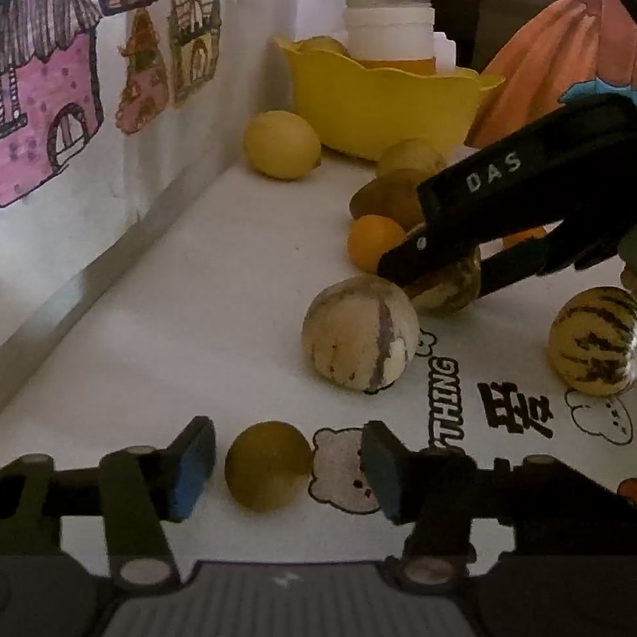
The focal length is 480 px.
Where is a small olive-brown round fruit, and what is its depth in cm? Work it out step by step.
Position in the image: (268, 473)
Edge pixels: (225, 480), (311, 452)
Apparent size = √((311 - 225)² + (480 - 452)²) = 90 px
True size ≈ 2.9 cm
Depth = focal length · true size / apparent size = 480 · 2.9 / 90 = 15.5 cm
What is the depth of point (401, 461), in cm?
10.2
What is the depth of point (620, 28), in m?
0.540
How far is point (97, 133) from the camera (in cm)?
17.9
